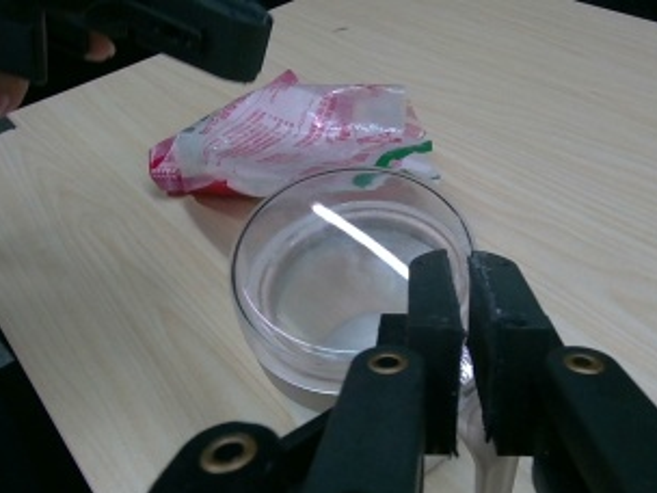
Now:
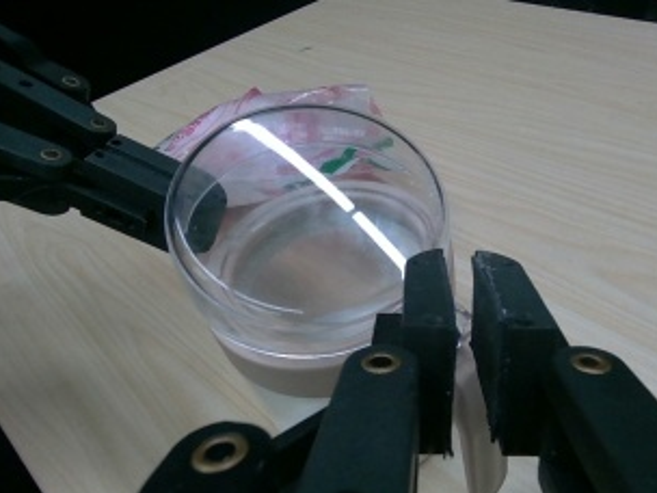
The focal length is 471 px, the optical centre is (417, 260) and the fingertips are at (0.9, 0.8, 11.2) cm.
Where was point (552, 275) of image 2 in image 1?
[569, 296]
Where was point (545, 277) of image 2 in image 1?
[562, 297]
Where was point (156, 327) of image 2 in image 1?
[183, 309]
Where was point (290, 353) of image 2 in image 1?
[311, 371]
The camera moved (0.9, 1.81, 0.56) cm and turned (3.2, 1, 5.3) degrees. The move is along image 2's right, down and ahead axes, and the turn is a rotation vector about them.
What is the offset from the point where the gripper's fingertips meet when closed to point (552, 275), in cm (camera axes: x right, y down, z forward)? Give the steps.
In image 1: (569, 296)
Lens distortion: small
With the camera's turn undone = (569, 296) rotated by (-3.2, -1, -5.3) degrees = (565, 308)
Disparity in y = 308 - 275 = 33 px
Pixels from centre = 308 - 260 = 48 px
Depth = (focal length * move down - pixels from centre * move ahead) / disparity = (471 * 1.81 - 48 * 0.56) / 33 = (852.51 - 26.88) / 33 = 825.63 / 33 = 25.0 cm
Right of the camera = (x - centre x) * depth / focal length = (552 - 417) * 25.0 / 471 = 7.2 cm
Down from the camera = (y - centre y) * depth / focal length = (275 - 260) * 25.0 / 471 = 0.8 cm
From the fingertips = (right, down, depth) - fingertips = (7.2, 0.8, 25.0) - (0.9, 0.8, 11.2) = (6.3, 0.0, 13.8) cm
Is that point where the fingertips would close? no
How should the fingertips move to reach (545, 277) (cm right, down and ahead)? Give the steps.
In image 1: (562, 297)
Lens distortion: small
With the camera's turn undone = (562, 297) rotated by (-3.2, -1, -5.3) degrees = (558, 310)
Disparity in y = 310 - 277 = 33 px
Pixels from centre = 310 - 260 = 50 px
Depth = (focal length * move down - pixels from centre * move ahead) / disparity = (471 * 1.81 - 50 * 0.56) / 33 = (852.51 - 28) / 33 = 824.51 / 33 = 25.0 cm
Right of the camera = (x - centre x) * depth / focal length = (545 - 417) * 25.0 / 471 = 6.8 cm
Down from the camera = (y - centre y) * depth / focal length = (277 - 260) * 25.0 / 471 = 0.9 cm
From the fingertips = (right, down, depth) - fingertips = (6.8, 0.9, 25.0) - (0.9, 0.8, 11.2) = (5.9, 0.1, 13.8) cm
Is that point where the fingertips would close? no
